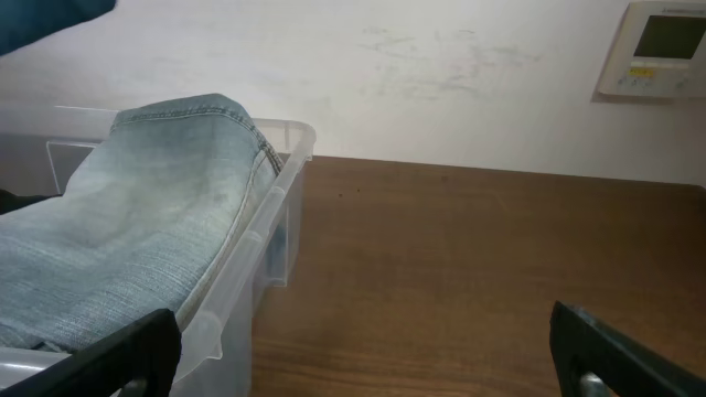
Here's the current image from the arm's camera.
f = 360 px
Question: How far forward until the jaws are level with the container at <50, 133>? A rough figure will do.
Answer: 0.29 metres

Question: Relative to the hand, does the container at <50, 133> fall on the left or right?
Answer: Left

